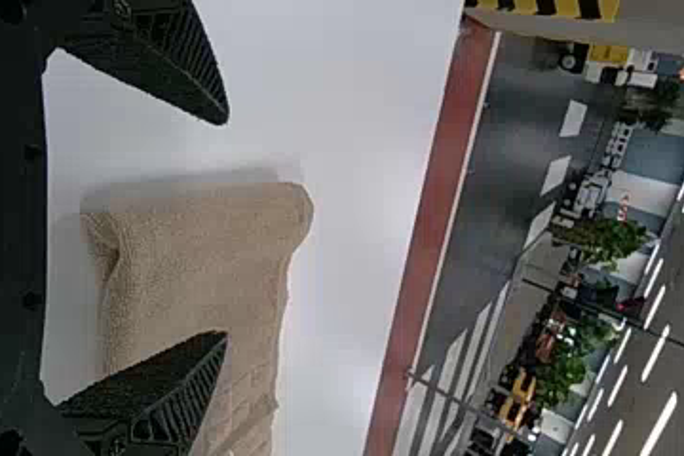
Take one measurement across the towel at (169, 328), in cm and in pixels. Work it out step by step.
Physical span ~ 15.7 cm
Endpoints: (100, 336), (282, 317)
Span in the image = sqrt((282 - 100)**2 + (336 - 317)**2) = 183 px
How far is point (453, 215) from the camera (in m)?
3.482
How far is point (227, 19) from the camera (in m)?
0.283
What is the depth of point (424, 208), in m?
2.943
